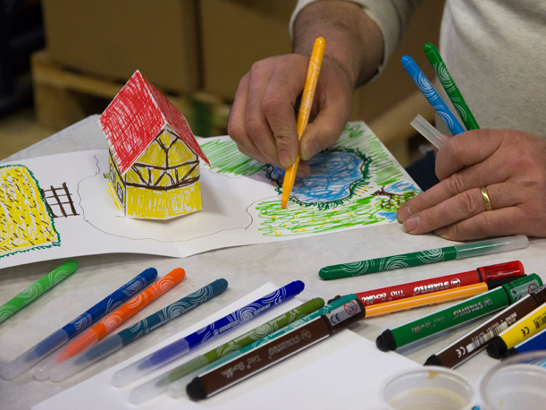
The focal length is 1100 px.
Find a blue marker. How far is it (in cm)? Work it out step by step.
Pixel: (208, 333)
Opposite edges: (113, 381), (303, 283)
Apparent size = √((303 - 113)² + (381 - 283)²) = 214 px
Physical size ≈ 12.9 cm
Depth = focal length · physical size / apparent size = 1100 · 12.9 / 214 = 66.3 cm
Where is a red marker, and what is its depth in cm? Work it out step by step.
Pixel: (441, 282)
Opposite edges: (335, 298), (523, 268)
Apparent size = √((523 - 335)² + (298 - 268)²) = 190 px
Physical size ≈ 12.3 cm
Depth = focal length · physical size / apparent size = 1100 · 12.3 / 190 = 71.2 cm
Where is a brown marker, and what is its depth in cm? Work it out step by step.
Pixel: (274, 351)
Opposite edges: (189, 394), (362, 306)
Apparent size = √((362 - 189)² + (394 - 306)²) = 194 px
Physical size ≈ 11.4 cm
Depth = focal length · physical size / apparent size = 1100 · 11.4 / 194 = 64.6 cm
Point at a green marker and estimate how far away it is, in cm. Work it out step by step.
Pixel: (423, 257)
Opposite edges: (319, 275), (526, 241)
Apparent size = √((526 - 319)² + (275 - 241)²) = 210 px
Physical size ≈ 14.4 cm
Depth = focal length · physical size / apparent size = 1100 · 14.4 / 210 = 75.4 cm
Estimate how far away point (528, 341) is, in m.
0.659
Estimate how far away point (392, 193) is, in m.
0.852
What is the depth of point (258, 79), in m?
0.891
